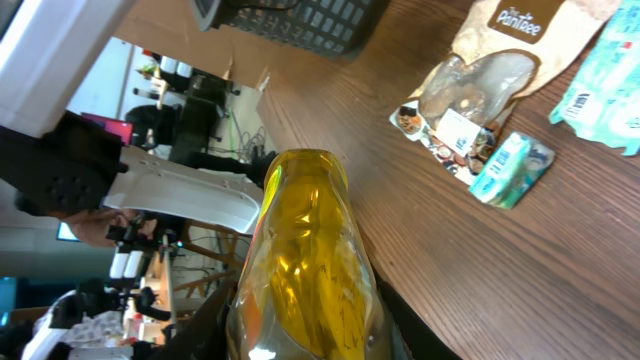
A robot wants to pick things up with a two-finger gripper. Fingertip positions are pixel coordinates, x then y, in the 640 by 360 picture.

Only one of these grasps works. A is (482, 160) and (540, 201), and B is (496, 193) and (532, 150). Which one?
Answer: A

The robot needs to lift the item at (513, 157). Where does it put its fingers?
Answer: [[493, 210], [533, 133]]

